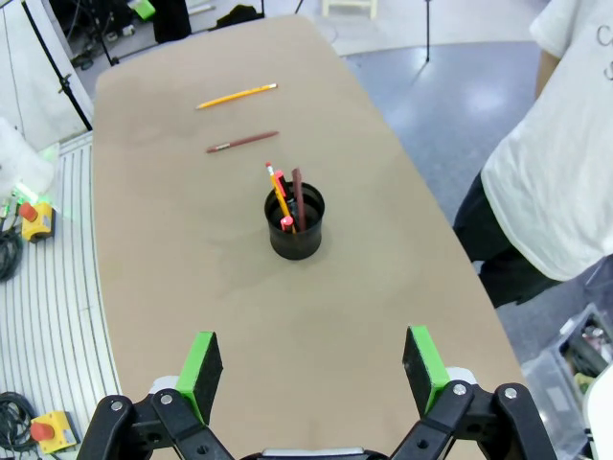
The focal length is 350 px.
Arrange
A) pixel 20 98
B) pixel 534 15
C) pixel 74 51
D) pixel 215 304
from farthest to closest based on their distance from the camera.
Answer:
pixel 534 15, pixel 74 51, pixel 20 98, pixel 215 304

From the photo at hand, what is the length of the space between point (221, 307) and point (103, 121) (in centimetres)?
53.2

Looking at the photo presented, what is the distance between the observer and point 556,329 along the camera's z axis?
1.39 metres

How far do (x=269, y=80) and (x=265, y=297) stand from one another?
0.48 m

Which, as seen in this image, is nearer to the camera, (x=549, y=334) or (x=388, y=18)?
(x=549, y=334)

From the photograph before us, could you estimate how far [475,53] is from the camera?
226.4cm

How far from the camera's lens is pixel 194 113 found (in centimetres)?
67.5

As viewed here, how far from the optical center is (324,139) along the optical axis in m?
0.64

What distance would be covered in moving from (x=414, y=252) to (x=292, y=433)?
1.103ft

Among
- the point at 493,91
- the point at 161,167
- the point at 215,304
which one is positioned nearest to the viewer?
the point at 215,304

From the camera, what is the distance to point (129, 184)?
1.977ft

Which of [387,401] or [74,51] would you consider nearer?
[387,401]

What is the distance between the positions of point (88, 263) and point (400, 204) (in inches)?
26.29

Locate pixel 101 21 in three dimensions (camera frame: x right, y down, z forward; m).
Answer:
(-1.770, -1.882, 2.196)

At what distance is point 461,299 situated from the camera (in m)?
0.51

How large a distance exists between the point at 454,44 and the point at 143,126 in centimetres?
259.4

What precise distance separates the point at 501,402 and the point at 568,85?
0.58 metres

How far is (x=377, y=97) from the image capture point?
1982 mm

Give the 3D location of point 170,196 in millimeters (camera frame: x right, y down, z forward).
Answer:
(-245, -77, 590)

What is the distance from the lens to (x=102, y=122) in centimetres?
67.4

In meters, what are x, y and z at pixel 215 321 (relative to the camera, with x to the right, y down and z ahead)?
(-0.137, 0.122, 0.501)

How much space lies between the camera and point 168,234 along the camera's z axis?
0.56 m

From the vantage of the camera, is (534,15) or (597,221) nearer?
(597,221)
